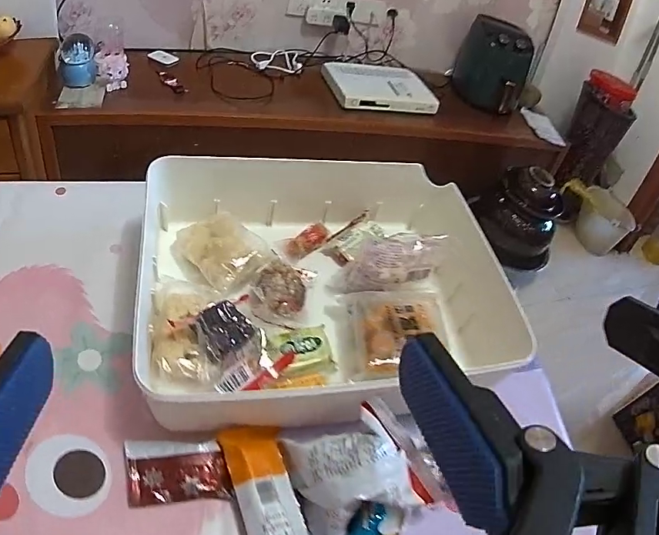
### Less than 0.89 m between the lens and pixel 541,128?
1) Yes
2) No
2

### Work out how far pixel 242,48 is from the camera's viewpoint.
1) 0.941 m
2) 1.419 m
2

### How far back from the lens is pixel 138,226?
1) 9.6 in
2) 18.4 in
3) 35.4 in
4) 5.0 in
2

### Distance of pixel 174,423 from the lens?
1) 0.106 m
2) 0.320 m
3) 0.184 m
2

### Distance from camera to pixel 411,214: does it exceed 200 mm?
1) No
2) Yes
2

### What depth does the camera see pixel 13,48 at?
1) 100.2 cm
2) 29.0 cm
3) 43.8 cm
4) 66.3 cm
1

